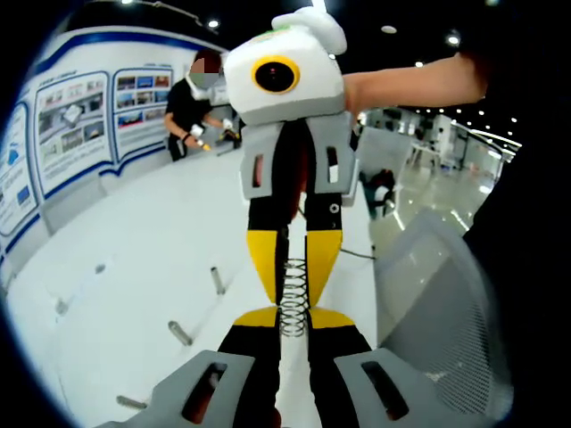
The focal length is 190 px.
Less than 230 mm between the lens and point 272,195? yes
Is point 170,309 located more distant from the camera compared to point 284,288? yes
Estimate how far from the lens point 175,361 is. [mm] Tell me briefly. Around 171 mm.
From the camera, how far is point 374,340 (mm)? Tell me briefly. Roughly 220 mm.
Compute the depth difference, point 414,169 minus point 398,176. [mm] Tell me briefly. Approximately 3076 mm.
I need the actual distance from point 170,309 to point 272,195, not the on-screen one. [mm] Tell me briefly. Straight line: 282 mm.
